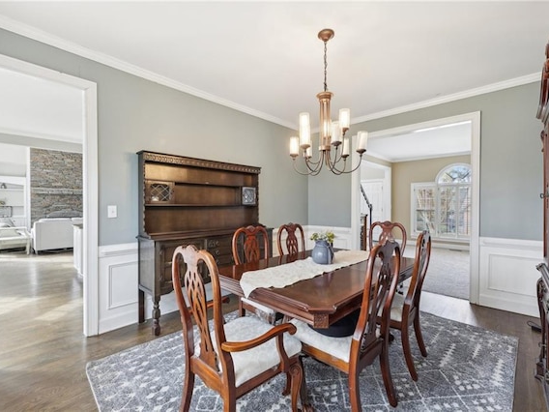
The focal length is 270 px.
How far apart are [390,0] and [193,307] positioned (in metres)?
2.34

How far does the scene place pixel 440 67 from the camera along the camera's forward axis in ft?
9.04

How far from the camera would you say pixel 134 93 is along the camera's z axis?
285cm

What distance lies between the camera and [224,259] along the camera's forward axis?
10.5 ft

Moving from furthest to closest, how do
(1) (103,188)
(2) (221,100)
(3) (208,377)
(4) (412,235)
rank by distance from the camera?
(4) (412,235), (2) (221,100), (1) (103,188), (3) (208,377)

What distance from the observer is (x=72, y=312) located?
9.98 ft

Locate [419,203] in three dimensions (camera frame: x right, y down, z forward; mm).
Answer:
(4395, -74, 8087)

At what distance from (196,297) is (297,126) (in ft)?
13.3

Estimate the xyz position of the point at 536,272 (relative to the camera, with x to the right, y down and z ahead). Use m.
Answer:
(2.92, 0.74, 2.98)

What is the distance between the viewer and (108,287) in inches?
106

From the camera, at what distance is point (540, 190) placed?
116 inches

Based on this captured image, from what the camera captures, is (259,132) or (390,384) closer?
(390,384)

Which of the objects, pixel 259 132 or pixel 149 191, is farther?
pixel 259 132

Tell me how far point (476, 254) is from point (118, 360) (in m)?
3.99

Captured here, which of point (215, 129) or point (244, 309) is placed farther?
point (215, 129)

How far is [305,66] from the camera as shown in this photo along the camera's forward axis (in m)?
2.72

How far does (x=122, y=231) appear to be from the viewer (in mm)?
2787

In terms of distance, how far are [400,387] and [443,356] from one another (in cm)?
65

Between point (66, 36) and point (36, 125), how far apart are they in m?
4.16

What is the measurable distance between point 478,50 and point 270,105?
239cm

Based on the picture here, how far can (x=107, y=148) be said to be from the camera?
8.73ft

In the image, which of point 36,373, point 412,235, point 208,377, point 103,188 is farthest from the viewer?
point 412,235

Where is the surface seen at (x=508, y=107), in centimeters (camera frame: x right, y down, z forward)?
(274, -115, 312)
